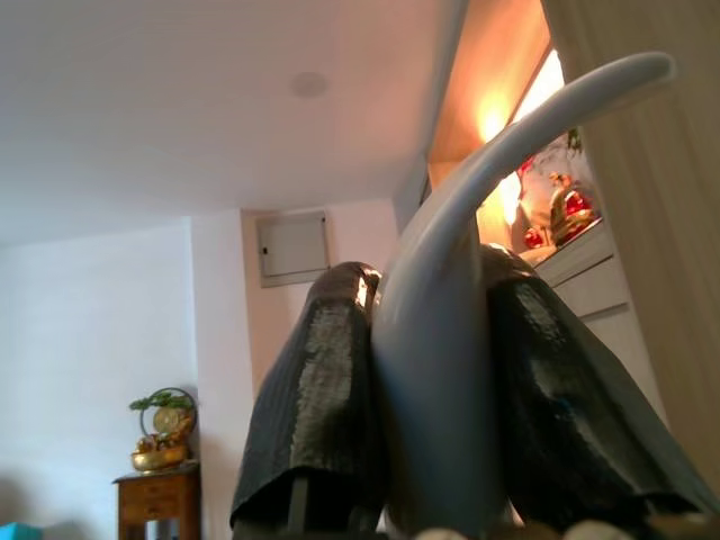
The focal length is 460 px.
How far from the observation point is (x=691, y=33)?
883 millimetres

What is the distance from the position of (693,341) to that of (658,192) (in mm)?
267

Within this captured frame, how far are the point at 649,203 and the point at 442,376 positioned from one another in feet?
3.032

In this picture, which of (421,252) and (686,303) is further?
(686,303)

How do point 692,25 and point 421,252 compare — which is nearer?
point 421,252

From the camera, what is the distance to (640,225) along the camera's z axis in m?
0.813

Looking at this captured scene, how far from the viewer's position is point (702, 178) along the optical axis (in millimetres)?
825

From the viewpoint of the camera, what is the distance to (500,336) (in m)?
0.066

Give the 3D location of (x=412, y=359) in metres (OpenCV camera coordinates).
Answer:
(0.008, 0.013, 0.064)

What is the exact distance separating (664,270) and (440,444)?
901 millimetres

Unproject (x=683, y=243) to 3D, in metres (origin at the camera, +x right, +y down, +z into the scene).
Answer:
(0.576, -0.037, 0.803)

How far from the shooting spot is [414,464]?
66mm

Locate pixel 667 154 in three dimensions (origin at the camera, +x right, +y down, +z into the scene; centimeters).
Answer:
(57.2, -20.2, 83.8)

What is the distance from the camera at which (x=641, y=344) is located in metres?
0.773

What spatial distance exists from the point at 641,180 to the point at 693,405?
1.295 ft

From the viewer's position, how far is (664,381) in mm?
758

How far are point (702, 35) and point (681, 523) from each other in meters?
1.101

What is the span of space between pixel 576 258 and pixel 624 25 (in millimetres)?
481

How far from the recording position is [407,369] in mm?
65

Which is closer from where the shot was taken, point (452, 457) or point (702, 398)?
point (452, 457)

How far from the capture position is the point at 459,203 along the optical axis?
0.067 meters
